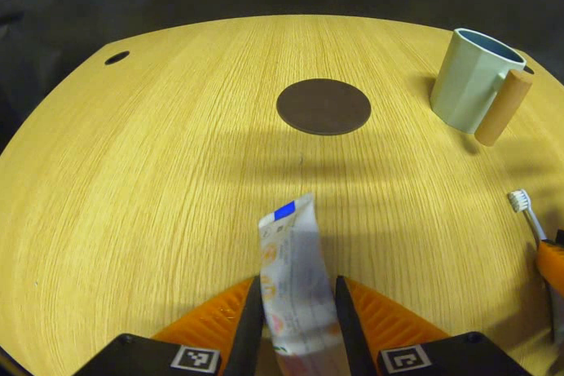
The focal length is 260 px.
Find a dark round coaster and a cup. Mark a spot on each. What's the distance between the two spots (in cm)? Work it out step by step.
Dark round coaster: pixel (321, 104), depth ≈ 23.7 cm
Cup: pixel (481, 86), depth ≈ 17.4 cm
Difference in the image plane ≈ 13.8 cm
Depth difference = 23.7 − 17.4 = 6.3 cm
Total distance = √(difference in the image plane² + depth difference²) = √(13.8² + 6.3²) = 15.2 cm
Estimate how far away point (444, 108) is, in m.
0.220
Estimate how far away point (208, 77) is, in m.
0.282
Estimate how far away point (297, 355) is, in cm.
9.9
